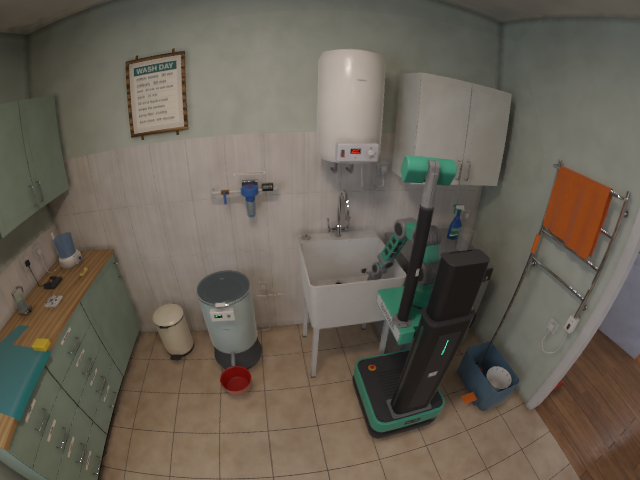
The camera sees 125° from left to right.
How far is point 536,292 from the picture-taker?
159.3cm

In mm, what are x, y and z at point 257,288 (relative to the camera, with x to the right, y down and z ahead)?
(-475, 368, 2168)

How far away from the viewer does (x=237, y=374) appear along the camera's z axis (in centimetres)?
189.1

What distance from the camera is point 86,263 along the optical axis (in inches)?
62.10

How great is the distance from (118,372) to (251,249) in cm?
135.7

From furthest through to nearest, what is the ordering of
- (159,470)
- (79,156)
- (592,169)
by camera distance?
(79,156) → (159,470) → (592,169)

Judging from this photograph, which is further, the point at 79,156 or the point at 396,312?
the point at 79,156

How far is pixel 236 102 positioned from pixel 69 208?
144.1 cm

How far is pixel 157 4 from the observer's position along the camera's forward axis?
112.2 centimetres

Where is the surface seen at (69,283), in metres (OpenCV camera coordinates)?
(-1.594, 0.277, 1.369)

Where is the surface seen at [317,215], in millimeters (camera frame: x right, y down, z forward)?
(-17, -166, 1973)

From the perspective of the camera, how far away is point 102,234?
5.620 feet

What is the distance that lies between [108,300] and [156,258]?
0.48m

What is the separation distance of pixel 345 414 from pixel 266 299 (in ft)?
3.46

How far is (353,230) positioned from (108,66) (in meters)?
2.00

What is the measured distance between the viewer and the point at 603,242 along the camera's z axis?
1.06 m

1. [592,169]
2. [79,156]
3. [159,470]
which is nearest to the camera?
[592,169]

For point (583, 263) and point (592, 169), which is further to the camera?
point (583, 263)

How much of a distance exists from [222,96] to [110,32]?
2.925ft

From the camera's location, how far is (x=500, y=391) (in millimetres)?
1537

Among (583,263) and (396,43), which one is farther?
(396,43)

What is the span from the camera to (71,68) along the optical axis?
45.04 inches

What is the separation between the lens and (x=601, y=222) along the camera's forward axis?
0.99 m
